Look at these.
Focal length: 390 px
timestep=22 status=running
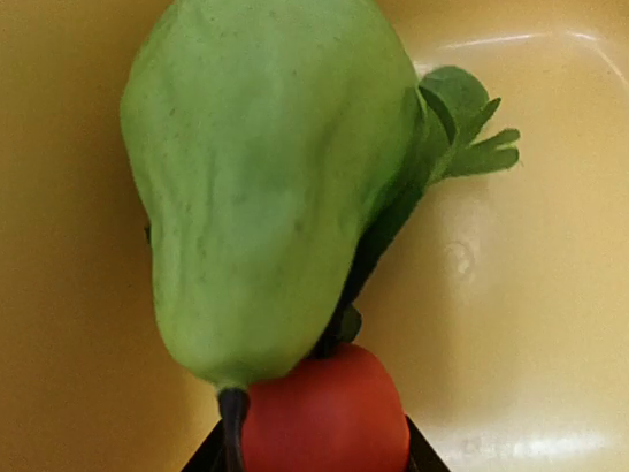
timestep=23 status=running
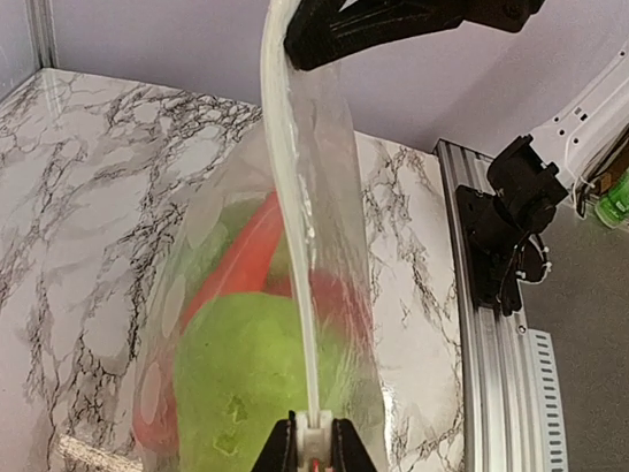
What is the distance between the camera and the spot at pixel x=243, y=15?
49.6 cm
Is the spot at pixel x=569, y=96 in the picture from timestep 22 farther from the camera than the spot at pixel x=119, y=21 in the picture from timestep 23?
No
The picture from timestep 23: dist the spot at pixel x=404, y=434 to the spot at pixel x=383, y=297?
14.2 cm
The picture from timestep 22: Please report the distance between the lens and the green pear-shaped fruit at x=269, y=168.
5.8 cm
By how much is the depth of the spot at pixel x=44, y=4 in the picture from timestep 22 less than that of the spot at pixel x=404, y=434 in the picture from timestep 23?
24.6 cm
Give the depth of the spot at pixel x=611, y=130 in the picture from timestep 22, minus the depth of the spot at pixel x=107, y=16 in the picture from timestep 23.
-40.0 cm
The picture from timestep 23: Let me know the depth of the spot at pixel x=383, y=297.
39.4 cm
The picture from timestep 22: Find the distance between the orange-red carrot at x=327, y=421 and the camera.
6.4 cm
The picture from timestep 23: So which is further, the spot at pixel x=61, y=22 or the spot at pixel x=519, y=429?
The spot at pixel x=61, y=22
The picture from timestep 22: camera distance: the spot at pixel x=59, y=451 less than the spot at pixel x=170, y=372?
Yes
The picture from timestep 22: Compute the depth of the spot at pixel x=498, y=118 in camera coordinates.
11.0 cm
